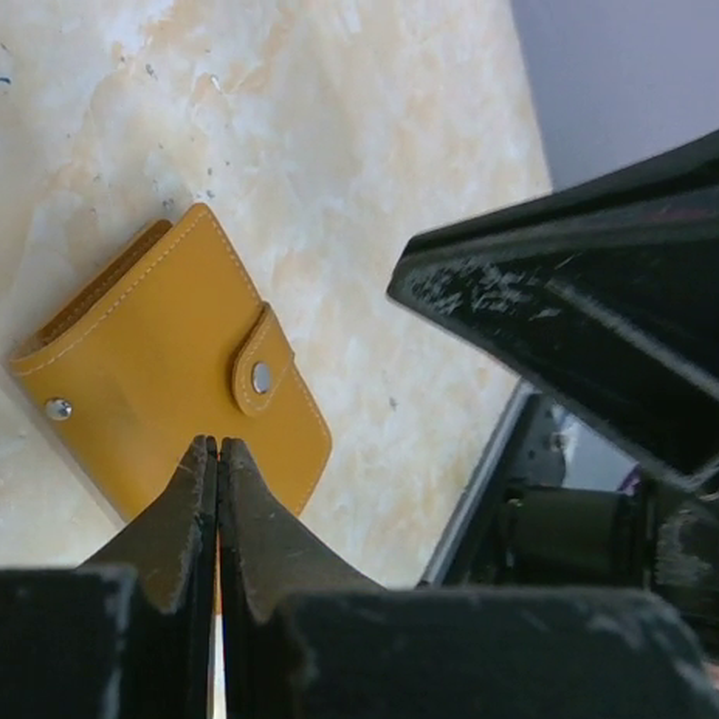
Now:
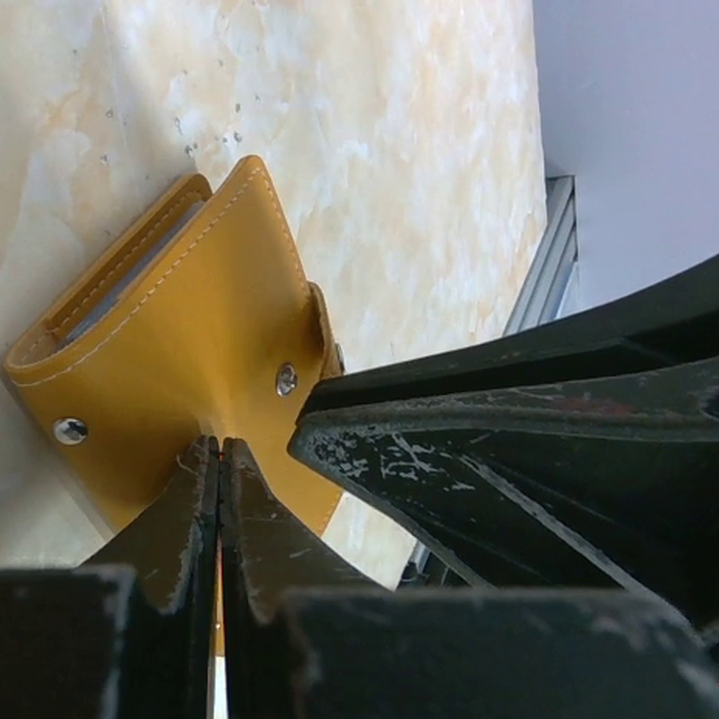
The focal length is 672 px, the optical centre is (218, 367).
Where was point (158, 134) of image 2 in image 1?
[138, 192]
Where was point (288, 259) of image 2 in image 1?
[240, 282]
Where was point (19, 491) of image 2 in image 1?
[24, 451]
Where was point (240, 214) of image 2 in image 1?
[192, 246]
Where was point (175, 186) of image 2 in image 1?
[145, 228]
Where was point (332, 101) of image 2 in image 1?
[302, 164]
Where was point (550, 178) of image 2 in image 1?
hidden
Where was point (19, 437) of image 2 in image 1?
[25, 410]
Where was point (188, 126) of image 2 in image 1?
[164, 186]
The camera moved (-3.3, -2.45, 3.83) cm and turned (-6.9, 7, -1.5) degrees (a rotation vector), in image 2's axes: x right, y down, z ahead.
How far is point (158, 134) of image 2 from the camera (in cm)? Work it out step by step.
Same point in image 1: (138, 192)
Lens distortion: small
Corrected for the turn = (138, 192) rotated by (6.9, -7, 1.5) degrees = (54, 94)
Disparity in x = 54 - 158 = -104 px
Pixels from centre = 54 - 218 = -164 px
Depth = (focal length · move right - pixels from centre · move ahead) / disparity = (672 · (-3.3) - (-164) · 3.83) / (-104) = (-2217.6 - (-628.12)) / (-104) = -1589.48 / (-104) = 15.3 cm
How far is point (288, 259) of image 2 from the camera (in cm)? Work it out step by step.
Same point in image 1: (240, 282)
Lens distortion: small
Corrected for the turn = (240, 282) rotated by (6.9, -7, 1.5) degrees = (161, 197)
Disparity in x = 161 - 288 = -127 px
Pixels from centre = 161 - 218 = -57 px
Depth = (focal length · move right - pixels from centre · move ahead) / disparity = (672 · (-3.3) - (-57) · 3.83) / (-127) = (-2217.6 - (-218.31)) / (-127) = -1999.29 / (-127) = 15.7 cm
